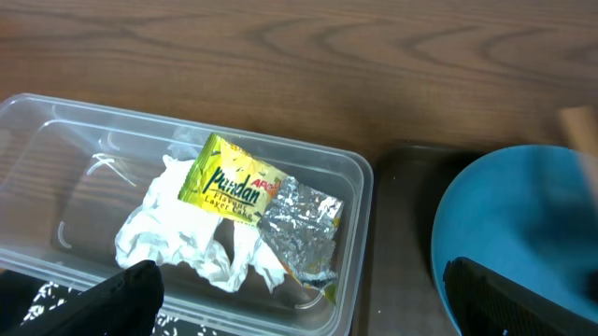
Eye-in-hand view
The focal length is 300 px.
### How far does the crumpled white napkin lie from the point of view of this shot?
254 mm

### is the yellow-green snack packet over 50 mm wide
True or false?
true

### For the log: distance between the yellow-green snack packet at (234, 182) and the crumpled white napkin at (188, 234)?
62 mm

